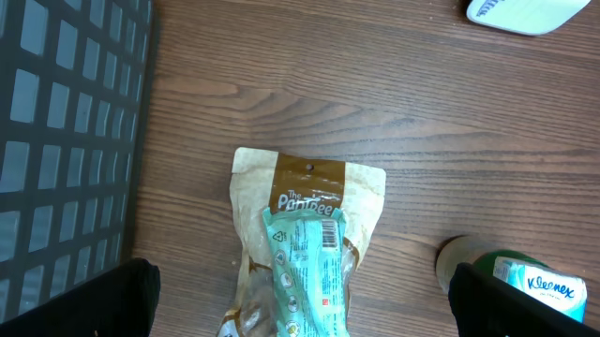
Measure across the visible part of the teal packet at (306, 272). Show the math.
True span ≈ 6.0 cm
Edges: (273, 273), (341, 271)
Span in pixels = √((341 − 273)² + (273 − 271)²) = 68 px
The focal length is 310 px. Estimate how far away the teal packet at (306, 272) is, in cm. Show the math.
Distance from the camera = focal length × true span / span in pixels = 310 × 6.0 / 68 = 27.4 cm
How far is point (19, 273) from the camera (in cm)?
16.3
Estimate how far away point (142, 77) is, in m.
0.273
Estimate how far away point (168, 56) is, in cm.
31.9
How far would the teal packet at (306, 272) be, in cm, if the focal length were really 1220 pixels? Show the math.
Distance from the camera = focal length × true span / span in pixels = 1220 × 6.0 / 68 = 107.6 cm
